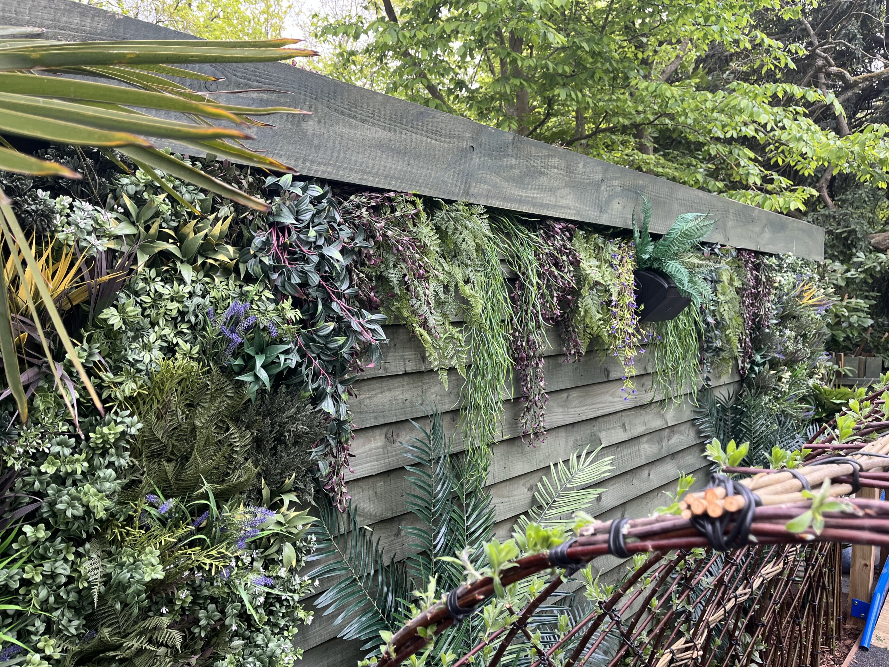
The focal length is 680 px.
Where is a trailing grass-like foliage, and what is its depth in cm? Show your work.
Location: (486, 363)
Opposite edges: (478, 473), (495, 247)
Size in the image = sqrt((495 - 478)^2 + (473 - 247)^2) = 227 px
True size ≈ 59.8 cm
Depth = focal length * true size / size in the image = 680 * 59.8 / 227 = 179.1 cm
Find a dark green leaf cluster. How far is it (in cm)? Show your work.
Location: (319, 303)
Opposite edges: (287, 175), (340, 506)
Size in the image = sqrt((340 - 287)^2 + (506 - 175)^2) = 335 px
True size ≈ 69.0 cm
Depth = focal length * true size / size in the image = 680 * 69.0 / 335 = 140.1 cm
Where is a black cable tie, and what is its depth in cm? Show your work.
Location: (726, 518)
Opposite edges: (717, 550), (739, 483)
Size in the image = sqrt((739 - 717)^2 + (550 - 483)^2) = 71 px
True size ≈ 7.4 cm
Depth = focal length * true size / size in the image = 680 * 7.4 / 71 = 70.9 cm
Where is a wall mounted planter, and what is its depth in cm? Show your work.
Location: (658, 296)
Opposite edges: (635, 271), (675, 316)
Size in the image = sqrt((675 - 635)^2 + (316 - 271)^2) = 60 px
True size ≈ 19.6 cm
Depth = focal length * true size / size in the image = 680 * 19.6 / 60 = 222.1 cm
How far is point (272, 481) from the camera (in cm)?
134.6
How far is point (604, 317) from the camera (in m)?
2.03
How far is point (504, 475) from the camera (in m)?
1.93
